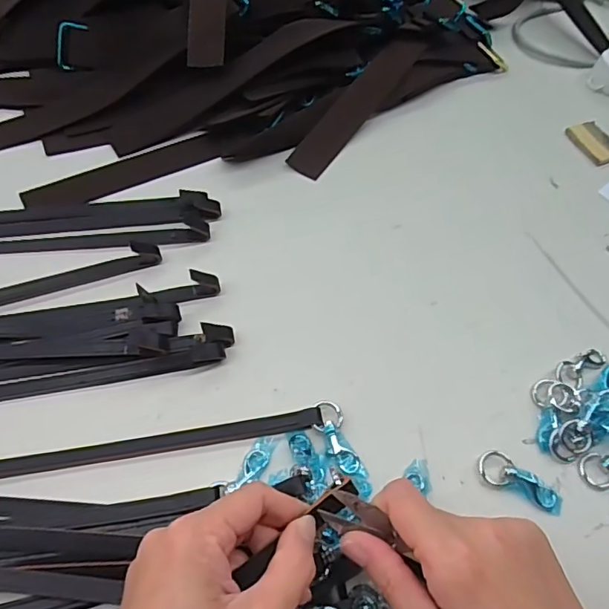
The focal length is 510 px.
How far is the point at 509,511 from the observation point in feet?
1.06

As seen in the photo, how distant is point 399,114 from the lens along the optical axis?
54.3 centimetres

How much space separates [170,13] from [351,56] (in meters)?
0.18

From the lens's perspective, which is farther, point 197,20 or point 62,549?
point 197,20

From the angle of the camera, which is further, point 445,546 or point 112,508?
point 112,508

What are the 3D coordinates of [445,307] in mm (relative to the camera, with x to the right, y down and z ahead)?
(113, 3, 409)

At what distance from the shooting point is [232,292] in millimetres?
402

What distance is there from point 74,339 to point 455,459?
277mm

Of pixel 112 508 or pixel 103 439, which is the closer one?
pixel 112 508

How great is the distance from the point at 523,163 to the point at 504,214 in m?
0.08

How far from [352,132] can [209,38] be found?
0.532 feet

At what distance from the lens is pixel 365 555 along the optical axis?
0.829 ft

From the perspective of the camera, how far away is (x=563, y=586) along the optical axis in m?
0.24

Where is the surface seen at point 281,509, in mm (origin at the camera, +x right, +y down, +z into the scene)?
(-12, 105, 261)

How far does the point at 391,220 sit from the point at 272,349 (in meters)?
0.17

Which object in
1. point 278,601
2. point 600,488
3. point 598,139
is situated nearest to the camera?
point 278,601

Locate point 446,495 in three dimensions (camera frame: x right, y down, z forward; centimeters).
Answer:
(9.1, 12.2, 32.5)

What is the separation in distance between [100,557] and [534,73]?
0.65 m

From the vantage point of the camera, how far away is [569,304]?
422 millimetres

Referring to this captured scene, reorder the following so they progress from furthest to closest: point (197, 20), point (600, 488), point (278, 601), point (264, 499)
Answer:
point (197, 20), point (600, 488), point (264, 499), point (278, 601)

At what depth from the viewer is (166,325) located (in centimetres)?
36.8

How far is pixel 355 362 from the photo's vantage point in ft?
1.24

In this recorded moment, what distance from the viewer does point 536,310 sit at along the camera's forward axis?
41.6cm
